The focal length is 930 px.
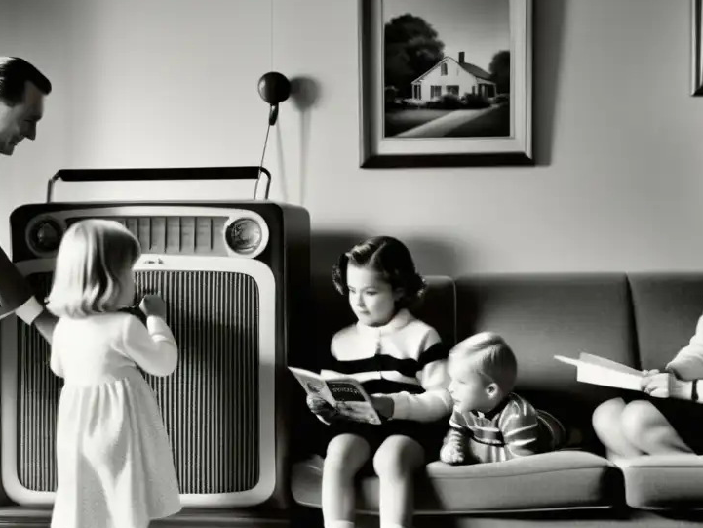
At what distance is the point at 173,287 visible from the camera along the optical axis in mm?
2183

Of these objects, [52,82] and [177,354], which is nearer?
[177,354]

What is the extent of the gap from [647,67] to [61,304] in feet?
5.59

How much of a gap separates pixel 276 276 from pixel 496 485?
2.28 ft

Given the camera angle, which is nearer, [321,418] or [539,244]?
[321,418]

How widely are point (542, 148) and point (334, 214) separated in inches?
23.8

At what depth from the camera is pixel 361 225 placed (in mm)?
2635

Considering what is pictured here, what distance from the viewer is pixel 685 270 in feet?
8.43

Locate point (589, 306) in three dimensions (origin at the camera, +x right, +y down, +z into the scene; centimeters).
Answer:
(60, 11, 238)

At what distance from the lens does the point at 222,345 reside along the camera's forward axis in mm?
2165

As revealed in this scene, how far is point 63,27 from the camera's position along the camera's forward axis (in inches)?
106

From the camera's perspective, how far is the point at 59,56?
8.83ft

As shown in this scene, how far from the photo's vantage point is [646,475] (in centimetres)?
180

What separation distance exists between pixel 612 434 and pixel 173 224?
111 centimetres

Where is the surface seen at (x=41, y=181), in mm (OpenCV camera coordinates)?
(-903, -241, 2700)

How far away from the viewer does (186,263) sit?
218 centimetres

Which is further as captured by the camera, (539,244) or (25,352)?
(539,244)

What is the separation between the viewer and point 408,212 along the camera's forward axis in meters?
2.63

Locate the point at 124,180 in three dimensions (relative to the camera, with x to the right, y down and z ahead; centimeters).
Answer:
(-62, -23, 252)

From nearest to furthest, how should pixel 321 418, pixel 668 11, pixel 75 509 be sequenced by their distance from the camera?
1. pixel 75 509
2. pixel 321 418
3. pixel 668 11

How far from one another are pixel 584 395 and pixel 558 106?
81 centimetres

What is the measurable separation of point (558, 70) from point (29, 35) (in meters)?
1.51

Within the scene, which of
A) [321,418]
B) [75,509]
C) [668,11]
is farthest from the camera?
[668,11]
